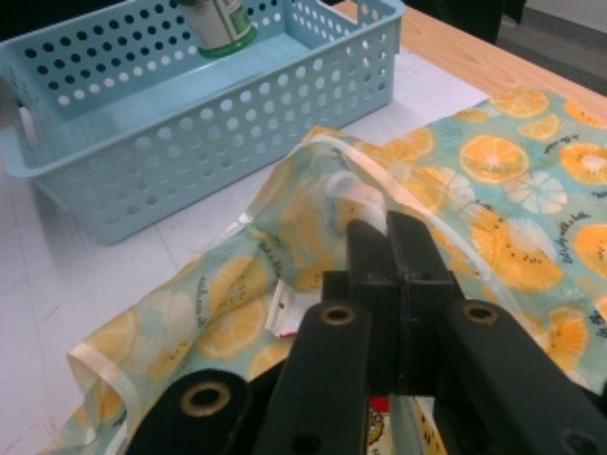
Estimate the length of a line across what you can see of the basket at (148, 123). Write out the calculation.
True span: about 28.2 cm
Edges: (4, 160), (399, 30)
Apparent span = sqrt((399 - 4)^2 + (160 - 30)^2) = 416 px
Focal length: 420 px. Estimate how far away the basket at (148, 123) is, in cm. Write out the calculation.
Depth = focal length * true span / apparent span = 420 * 28.2 / 416 = 28.5 cm
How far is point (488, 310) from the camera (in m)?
0.075
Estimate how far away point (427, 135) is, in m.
0.334
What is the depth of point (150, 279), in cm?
28.3
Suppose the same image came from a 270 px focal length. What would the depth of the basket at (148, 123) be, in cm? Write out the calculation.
Depth = focal length * true span / apparent span = 270 * 28.2 / 416 = 18.3 cm
